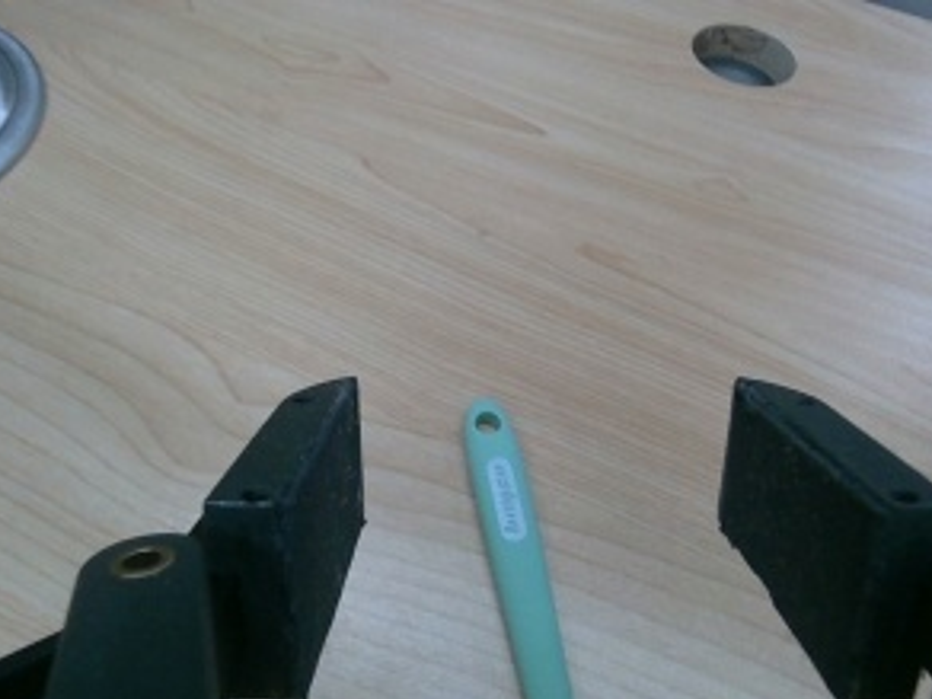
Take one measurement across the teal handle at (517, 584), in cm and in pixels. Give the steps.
Physical size ~ 1.4 cm
Endpoints: (495, 589), (548, 578)
Size in the image = sqrt((548 - 495)**2 + (589 - 578)**2) = 54 px
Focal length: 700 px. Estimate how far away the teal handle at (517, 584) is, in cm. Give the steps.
Depth = focal length * physical size / size in the image = 700 * 1.4 / 54 = 18.1 cm
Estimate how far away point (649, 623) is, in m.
0.18
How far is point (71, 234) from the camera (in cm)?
23.4
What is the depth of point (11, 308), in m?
0.21
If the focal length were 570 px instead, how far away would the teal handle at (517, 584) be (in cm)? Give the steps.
Depth = focal length * physical size / size in the image = 570 * 1.4 / 54 = 14.8 cm
